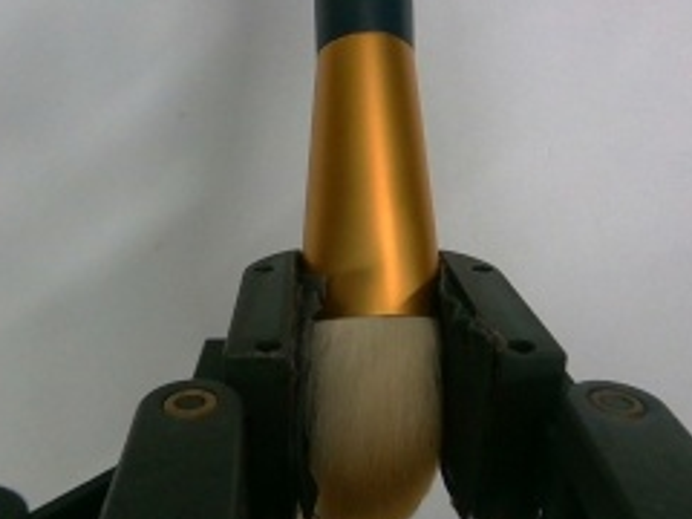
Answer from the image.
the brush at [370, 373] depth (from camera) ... 7.6 cm
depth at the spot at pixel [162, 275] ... 15.8 cm
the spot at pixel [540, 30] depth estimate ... 16.3 cm
